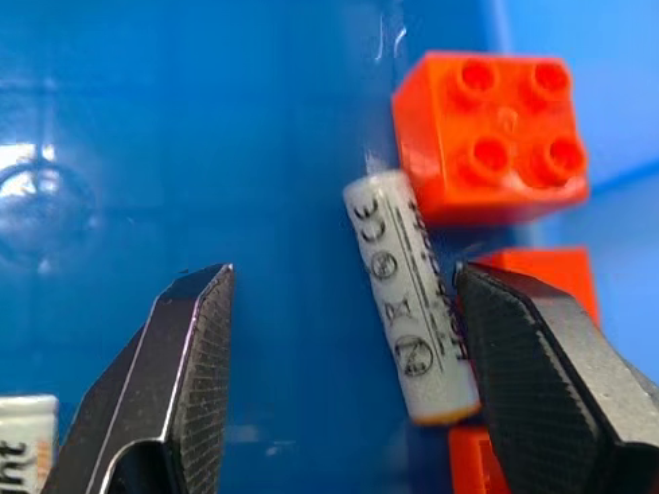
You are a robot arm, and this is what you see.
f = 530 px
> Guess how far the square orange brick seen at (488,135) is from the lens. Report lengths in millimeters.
99 mm
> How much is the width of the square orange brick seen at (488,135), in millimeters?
35 mm
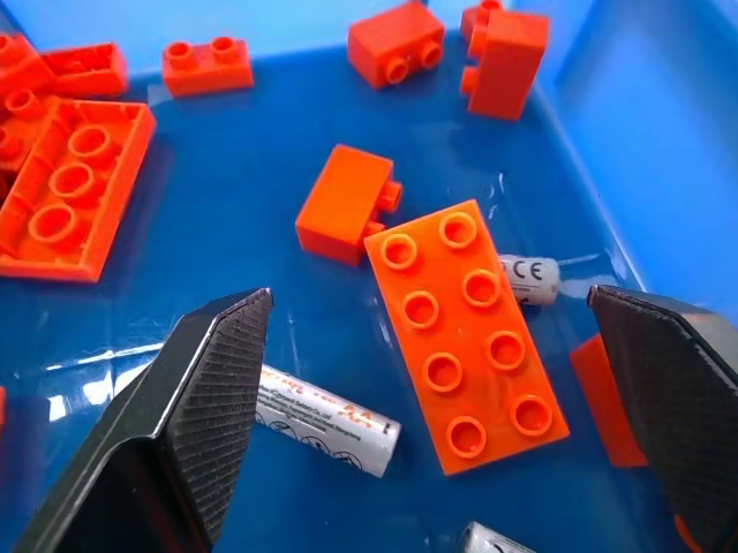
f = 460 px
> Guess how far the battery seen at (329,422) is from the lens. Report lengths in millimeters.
104 mm
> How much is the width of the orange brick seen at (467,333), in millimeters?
29 mm
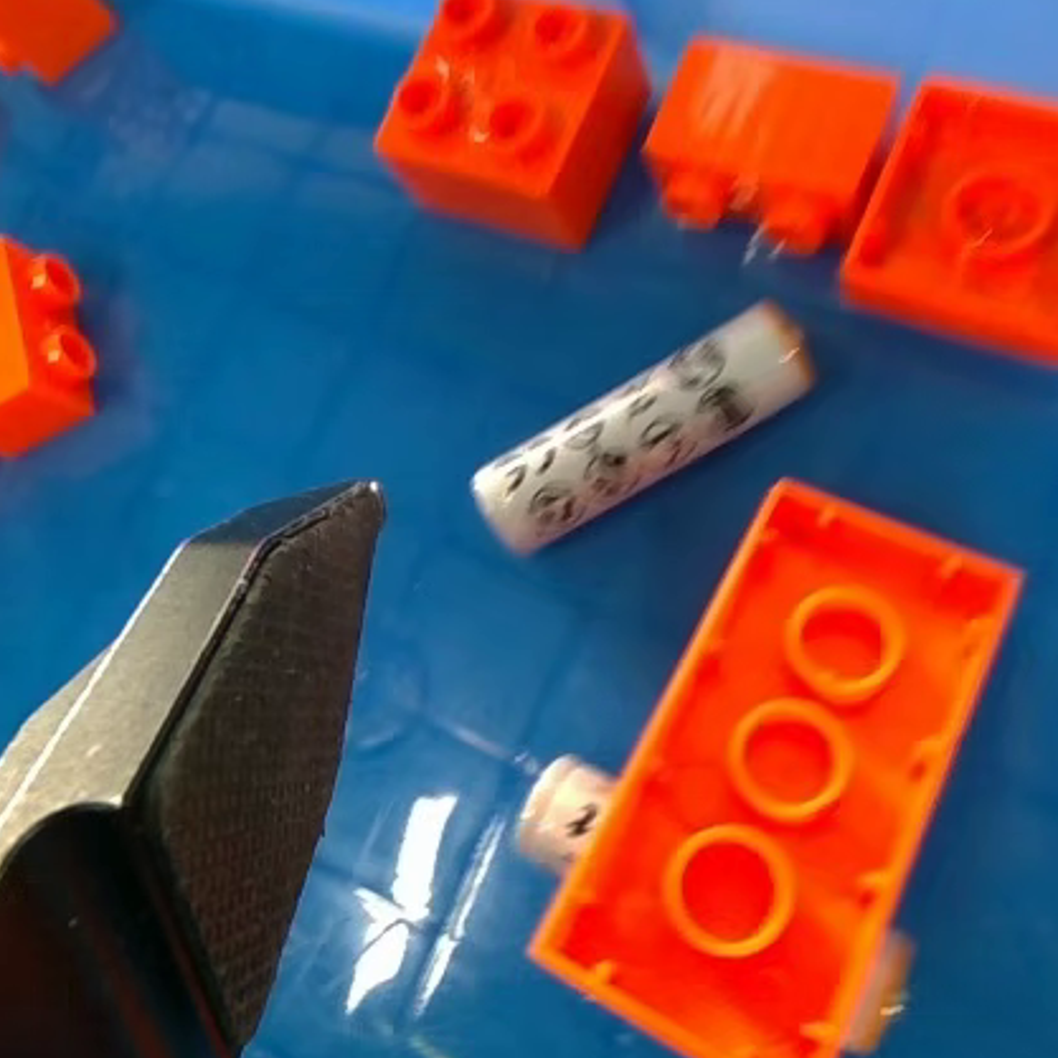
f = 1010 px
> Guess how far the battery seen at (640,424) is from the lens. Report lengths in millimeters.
136 mm
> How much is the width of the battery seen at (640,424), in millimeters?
14 mm
